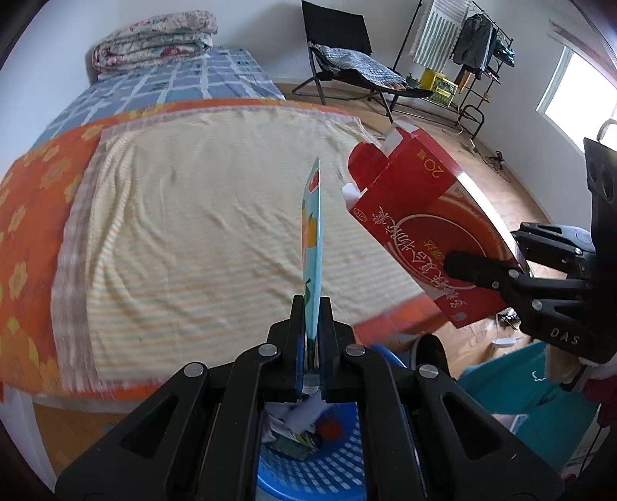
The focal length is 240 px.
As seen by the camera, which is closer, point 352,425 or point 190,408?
point 190,408

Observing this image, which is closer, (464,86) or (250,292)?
(250,292)

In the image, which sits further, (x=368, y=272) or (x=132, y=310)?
(x=368, y=272)

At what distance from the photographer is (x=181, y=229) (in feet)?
0.843

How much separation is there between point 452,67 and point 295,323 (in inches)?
107.71

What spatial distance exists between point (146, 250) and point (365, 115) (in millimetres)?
1670

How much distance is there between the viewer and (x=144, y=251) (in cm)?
22.5

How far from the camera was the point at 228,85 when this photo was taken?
645mm

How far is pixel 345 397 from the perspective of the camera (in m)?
0.065

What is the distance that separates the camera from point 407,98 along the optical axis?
1.892m

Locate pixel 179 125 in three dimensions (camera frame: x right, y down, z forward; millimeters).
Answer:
(-259, -233, 379)

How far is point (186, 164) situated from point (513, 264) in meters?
0.406

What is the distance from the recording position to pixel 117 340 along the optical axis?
0.164 m

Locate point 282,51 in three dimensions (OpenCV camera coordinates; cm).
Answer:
(-20.6, -145.0, 135.7)

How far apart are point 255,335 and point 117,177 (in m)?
0.319

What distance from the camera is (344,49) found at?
112.0cm

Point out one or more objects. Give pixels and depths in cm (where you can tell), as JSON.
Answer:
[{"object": "clothes rack", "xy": [474, 50]}, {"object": "bed", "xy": [201, 216], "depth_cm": 27.4}, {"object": "folded quilt", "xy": [154, 39]}, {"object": "blue plastic basket", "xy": [320, 463]}, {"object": "flat light-blue packet", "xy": [313, 239]}, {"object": "black folding chair", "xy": [337, 29]}]

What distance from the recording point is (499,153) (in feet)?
6.046
